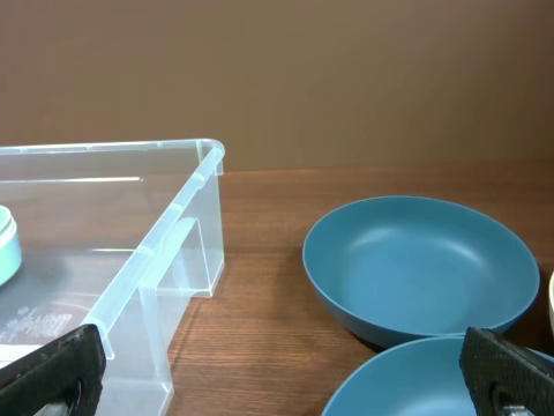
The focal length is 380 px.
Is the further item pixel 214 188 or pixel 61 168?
pixel 61 168

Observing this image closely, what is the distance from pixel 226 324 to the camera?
34.3 centimetres

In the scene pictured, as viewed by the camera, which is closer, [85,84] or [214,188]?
[214,188]

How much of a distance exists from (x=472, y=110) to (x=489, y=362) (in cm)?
56.1

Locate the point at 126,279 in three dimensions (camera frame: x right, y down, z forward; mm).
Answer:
(-80, 38, 203)

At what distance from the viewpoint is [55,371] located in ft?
0.25

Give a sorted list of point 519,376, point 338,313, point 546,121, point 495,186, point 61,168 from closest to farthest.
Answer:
1. point 519,376
2. point 338,313
3. point 61,168
4. point 495,186
5. point 546,121

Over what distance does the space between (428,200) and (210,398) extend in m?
0.29

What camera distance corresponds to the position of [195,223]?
319 mm

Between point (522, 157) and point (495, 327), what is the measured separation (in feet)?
1.44

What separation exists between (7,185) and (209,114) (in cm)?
28.2

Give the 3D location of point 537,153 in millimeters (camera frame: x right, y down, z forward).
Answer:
(415, -87, 574)

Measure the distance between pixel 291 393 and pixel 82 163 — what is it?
31.1 centimetres

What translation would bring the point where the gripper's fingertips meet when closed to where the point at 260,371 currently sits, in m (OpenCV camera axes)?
(-0.017, 0.094, 0.201)

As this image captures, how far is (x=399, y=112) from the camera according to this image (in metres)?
0.56

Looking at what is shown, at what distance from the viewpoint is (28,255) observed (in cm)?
46.2

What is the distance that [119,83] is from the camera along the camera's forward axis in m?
0.58

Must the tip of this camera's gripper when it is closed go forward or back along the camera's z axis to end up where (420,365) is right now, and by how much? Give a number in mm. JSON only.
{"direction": "forward", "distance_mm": 149}

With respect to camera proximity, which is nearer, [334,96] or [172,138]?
[334,96]

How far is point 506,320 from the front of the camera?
25.5 centimetres

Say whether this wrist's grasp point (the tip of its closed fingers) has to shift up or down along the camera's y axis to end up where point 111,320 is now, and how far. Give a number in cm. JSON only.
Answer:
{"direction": "down", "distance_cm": 1.9}

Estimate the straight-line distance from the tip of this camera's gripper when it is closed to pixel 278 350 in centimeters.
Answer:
23.2

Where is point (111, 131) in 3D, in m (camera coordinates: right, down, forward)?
(-0.270, -0.126, 0.622)

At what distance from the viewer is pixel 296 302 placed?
0.36 meters

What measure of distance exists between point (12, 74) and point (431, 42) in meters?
0.63

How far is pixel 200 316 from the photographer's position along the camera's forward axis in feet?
1.16

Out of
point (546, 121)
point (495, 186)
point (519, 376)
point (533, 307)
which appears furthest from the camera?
point (546, 121)
